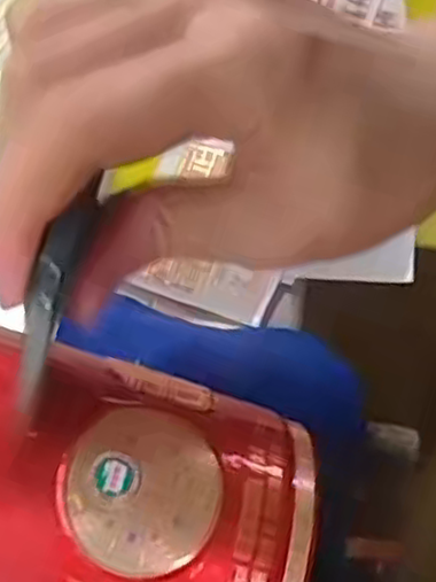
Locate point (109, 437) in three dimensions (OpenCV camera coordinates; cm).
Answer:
(-2.7, 3.6, 19.5)

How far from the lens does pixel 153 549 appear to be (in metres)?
0.189

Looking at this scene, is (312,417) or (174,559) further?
(312,417)

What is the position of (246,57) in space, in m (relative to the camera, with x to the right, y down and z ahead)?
(0.006, -0.048, 0.158)

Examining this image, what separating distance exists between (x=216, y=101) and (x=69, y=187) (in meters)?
0.035

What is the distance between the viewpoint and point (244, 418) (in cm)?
22.2

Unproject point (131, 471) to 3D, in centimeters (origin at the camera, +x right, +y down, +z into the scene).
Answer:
(-2.1, 4.3, 19.2)

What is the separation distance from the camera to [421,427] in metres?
0.420

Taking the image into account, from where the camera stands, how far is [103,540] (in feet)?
0.612

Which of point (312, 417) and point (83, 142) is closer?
point (83, 142)

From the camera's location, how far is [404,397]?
0.422m

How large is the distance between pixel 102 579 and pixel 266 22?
0.432 feet

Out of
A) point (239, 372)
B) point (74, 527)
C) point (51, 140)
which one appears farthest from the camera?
point (239, 372)

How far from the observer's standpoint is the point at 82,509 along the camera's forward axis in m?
0.187

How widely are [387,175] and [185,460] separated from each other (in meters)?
0.086

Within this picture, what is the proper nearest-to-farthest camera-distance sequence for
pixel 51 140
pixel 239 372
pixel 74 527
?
pixel 51 140, pixel 74 527, pixel 239 372

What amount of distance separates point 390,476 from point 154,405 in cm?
12.6

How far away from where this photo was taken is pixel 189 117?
0.517 ft

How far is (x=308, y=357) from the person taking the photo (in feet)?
0.923

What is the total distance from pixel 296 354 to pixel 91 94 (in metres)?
0.152

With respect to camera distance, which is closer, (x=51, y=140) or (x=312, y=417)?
(x=51, y=140)

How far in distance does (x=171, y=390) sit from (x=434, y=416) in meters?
0.242

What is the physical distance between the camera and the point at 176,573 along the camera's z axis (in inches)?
7.49
